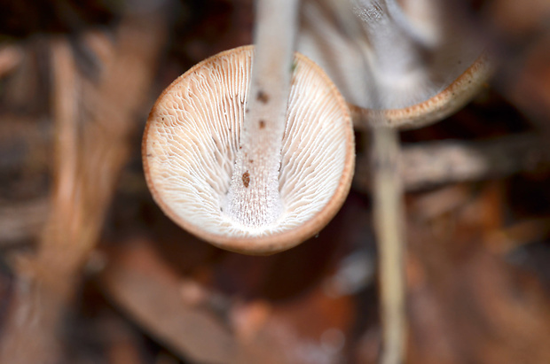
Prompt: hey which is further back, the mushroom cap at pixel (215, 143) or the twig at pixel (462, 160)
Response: the twig

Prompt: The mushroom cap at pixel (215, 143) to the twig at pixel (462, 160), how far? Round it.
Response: 4 cm

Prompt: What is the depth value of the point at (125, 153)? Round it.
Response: 10 cm

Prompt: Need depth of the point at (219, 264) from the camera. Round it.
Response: 10 cm

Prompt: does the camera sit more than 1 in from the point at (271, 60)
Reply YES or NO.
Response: YES

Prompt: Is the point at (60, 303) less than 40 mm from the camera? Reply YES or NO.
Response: NO

